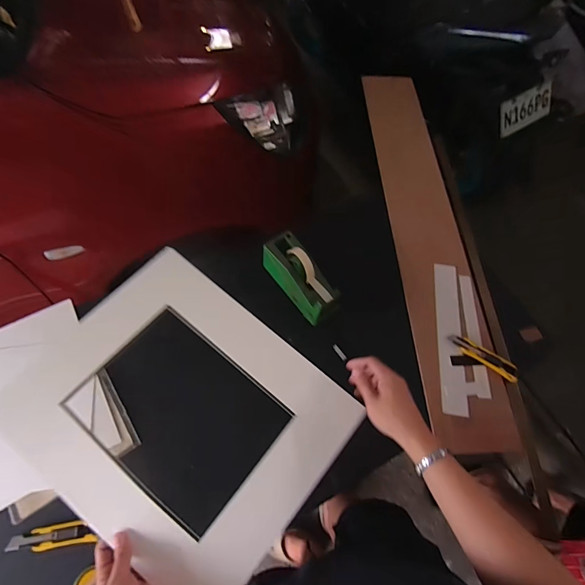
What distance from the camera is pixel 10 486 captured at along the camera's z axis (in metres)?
0.626

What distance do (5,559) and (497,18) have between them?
202.2 centimetres

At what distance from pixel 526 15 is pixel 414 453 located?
5.034 ft

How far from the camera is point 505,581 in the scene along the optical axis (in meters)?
0.344

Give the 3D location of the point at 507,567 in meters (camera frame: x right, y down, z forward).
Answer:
(0.217, 0.278, 0.346)

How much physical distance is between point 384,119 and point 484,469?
1196mm

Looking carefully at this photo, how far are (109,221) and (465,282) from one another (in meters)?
1.102

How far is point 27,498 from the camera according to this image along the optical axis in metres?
0.616

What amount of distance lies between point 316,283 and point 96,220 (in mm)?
822

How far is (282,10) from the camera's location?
6.866ft

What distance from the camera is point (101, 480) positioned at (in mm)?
615

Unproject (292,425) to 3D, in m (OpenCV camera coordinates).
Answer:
(0.000, 0.201, 0.515)

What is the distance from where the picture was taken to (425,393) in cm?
72.8

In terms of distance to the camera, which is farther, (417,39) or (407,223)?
(417,39)

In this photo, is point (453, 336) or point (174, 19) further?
point (174, 19)

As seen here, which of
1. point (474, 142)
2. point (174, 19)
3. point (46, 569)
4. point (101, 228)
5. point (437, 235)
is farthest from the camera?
point (174, 19)

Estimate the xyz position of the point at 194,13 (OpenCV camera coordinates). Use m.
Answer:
(-0.566, -1.603, 1.973)

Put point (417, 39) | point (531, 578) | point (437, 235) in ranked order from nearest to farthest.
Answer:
point (531, 578) < point (437, 235) < point (417, 39)

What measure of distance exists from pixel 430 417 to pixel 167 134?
1.123m

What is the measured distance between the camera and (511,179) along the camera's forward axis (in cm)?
171.5

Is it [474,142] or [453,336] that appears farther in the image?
[474,142]

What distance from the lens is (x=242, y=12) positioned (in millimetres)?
1936

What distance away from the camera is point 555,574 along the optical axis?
0.320m
